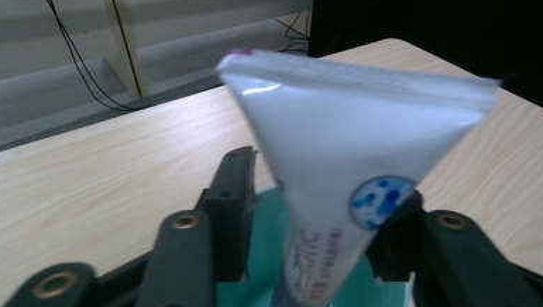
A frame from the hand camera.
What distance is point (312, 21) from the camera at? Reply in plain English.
From the viewpoint of this photo, point (312, 21) is 1.36 m away.
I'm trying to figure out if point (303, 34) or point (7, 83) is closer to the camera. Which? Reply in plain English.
Between point (303, 34) and point (7, 83), the one more in the foreground is point (7, 83).
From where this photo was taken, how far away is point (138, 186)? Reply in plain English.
Seen from the camera, point (138, 186) lies at a depth of 0.28 m.
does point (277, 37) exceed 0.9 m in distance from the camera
Yes
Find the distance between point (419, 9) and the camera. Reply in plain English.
The distance from the camera to point (419, 9) is 1.13 m.
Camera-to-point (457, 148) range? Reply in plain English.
Relative to the camera, point (457, 148) sits at a depth of 0.35 m.
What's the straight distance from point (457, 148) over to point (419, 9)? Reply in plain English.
The 3D distance between point (457, 148) and point (419, 9) comes to 1.01 m.
